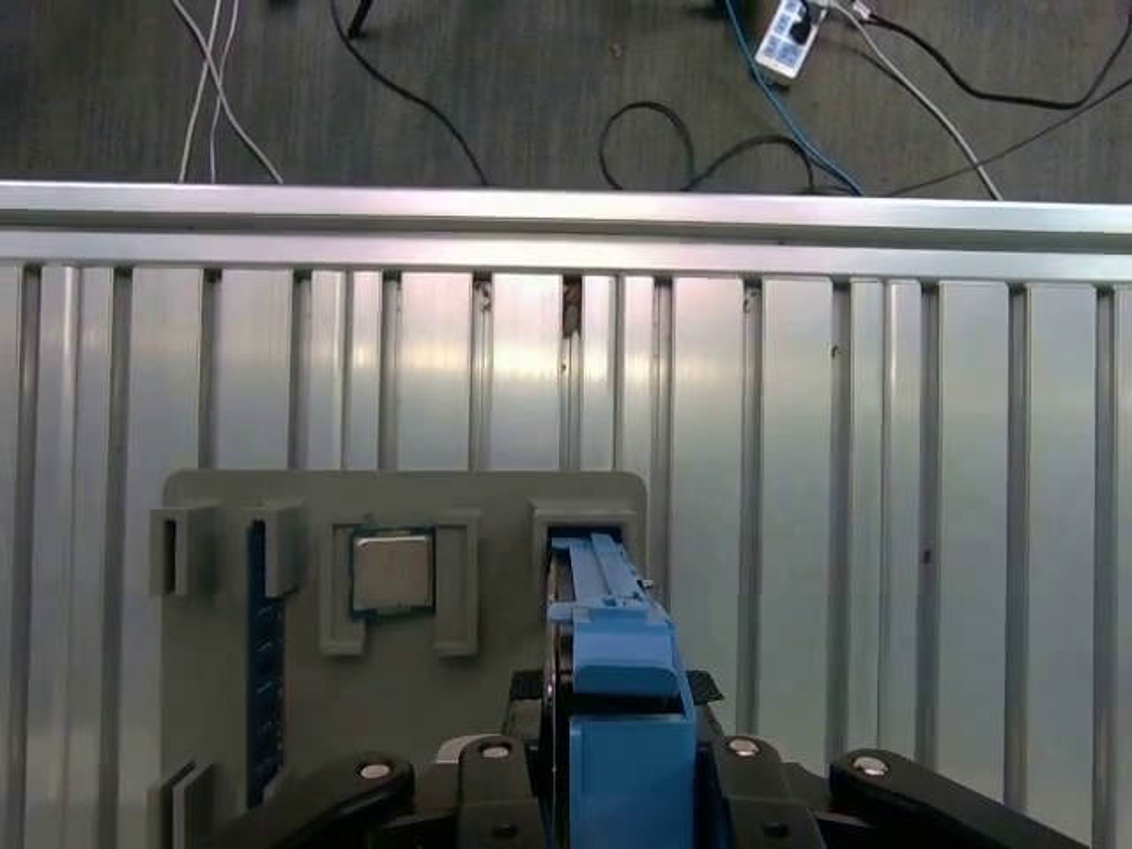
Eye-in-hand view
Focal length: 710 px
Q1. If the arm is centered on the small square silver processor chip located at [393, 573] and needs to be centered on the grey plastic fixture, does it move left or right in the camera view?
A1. left

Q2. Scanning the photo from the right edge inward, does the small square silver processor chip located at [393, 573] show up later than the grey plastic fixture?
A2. no

